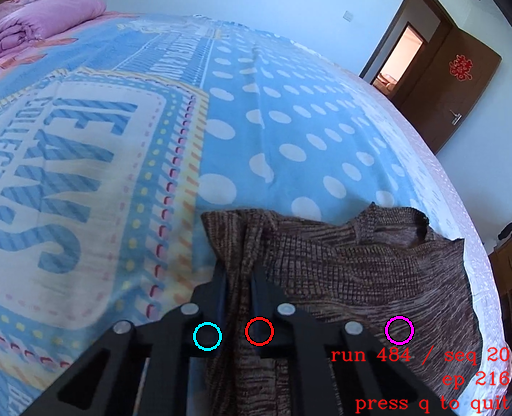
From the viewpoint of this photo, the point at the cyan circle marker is 64 mm away.
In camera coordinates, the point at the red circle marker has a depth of 68 mm.
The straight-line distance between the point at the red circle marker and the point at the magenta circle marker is 151 mm.
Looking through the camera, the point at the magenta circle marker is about 136 mm away.
